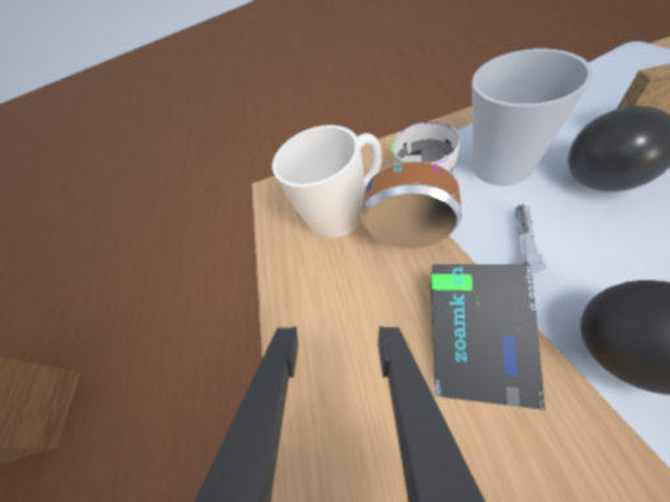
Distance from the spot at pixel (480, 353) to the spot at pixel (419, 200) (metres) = 0.122
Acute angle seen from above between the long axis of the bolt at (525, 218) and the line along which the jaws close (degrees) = 78
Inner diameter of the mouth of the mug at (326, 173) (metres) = 0.076
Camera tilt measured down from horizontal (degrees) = 54
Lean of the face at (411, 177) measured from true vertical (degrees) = 86
